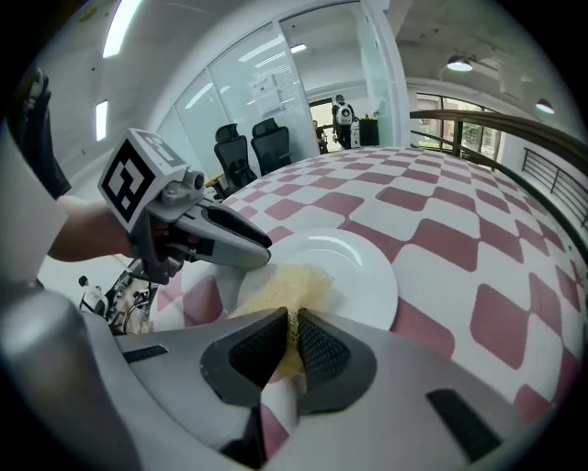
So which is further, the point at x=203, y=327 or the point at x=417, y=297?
The point at x=417, y=297 is deeper.

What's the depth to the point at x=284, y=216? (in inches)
10.3 in.

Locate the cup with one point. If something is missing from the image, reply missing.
missing

